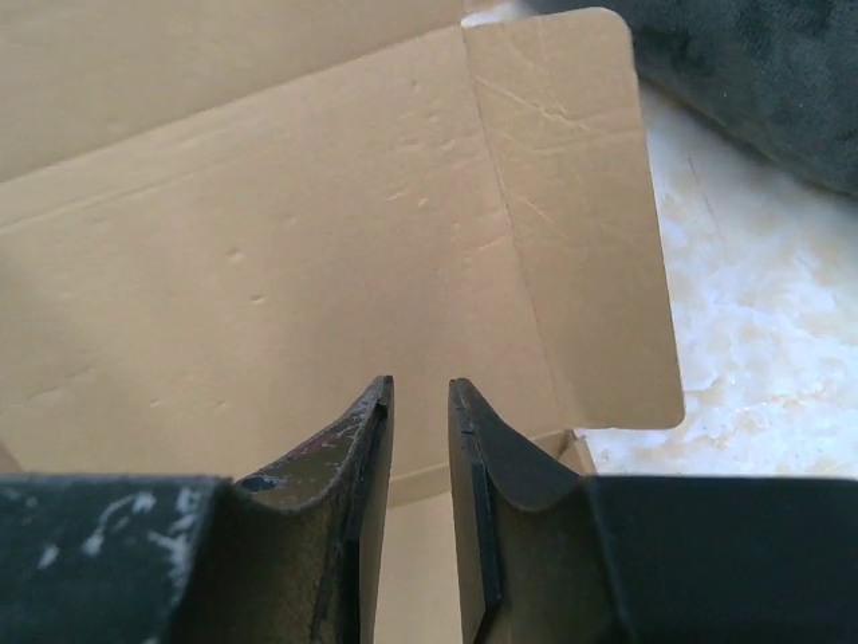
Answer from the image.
Would the hand remain short of the brown cardboard box at column 272, row 204 following a 0.2 metres forward move along its axis? True or false?
=> false
Should the hand be moved left or right to match up with the brown cardboard box at column 272, row 204?
=> left
